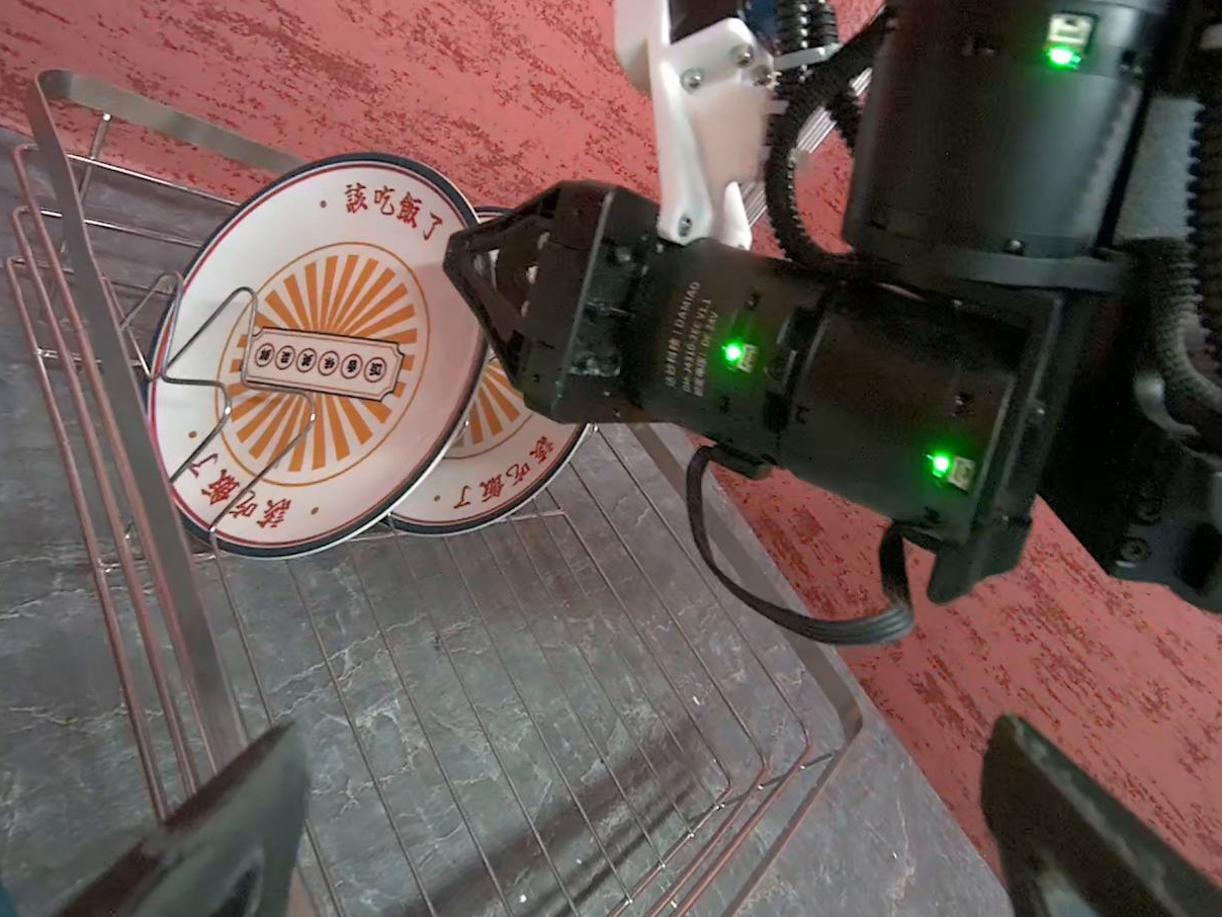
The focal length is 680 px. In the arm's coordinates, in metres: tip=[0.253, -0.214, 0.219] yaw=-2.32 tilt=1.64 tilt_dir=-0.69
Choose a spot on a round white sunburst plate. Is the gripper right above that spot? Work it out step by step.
Round white sunburst plate: at (319, 350)
Spot straight below the gripper: below the image
Offset right in the image ≈ -0.098 m
Offset up in the image ≈ 0.232 m
Image right, in the arm's axes = (cos(yaw), sin(yaw)) = (cos(-2.32), sin(-2.32)) = (-0.681, -0.732)
Image up, in the arm's axes = (-sin(yaw), cos(yaw)) = (0.732, -0.681)
Move = offset right · image right + offset up · image up = -0.098 · (-0.681, -0.732) + 0.232 · (0.732, -0.681) = (0.237, -0.086) m
New position = tip + move = (0.253, -0.214) + (0.237, -0.086) = (0.490, -0.300) m
Distance to move = √(0.237² + (-0.086)²) = 0.252 m
Lined up (within 0.02 m)? 0.252 ≥ 0.02, so no
